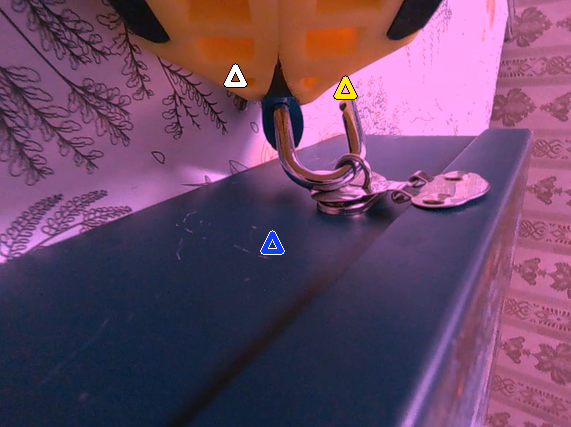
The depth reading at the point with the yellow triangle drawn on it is 16.1 centimeters.
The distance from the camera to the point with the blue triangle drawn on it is 6.9 centimeters.
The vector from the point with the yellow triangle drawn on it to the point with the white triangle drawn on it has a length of 9.7 centimeters.
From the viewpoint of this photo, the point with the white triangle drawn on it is 7.7 centimeters away.
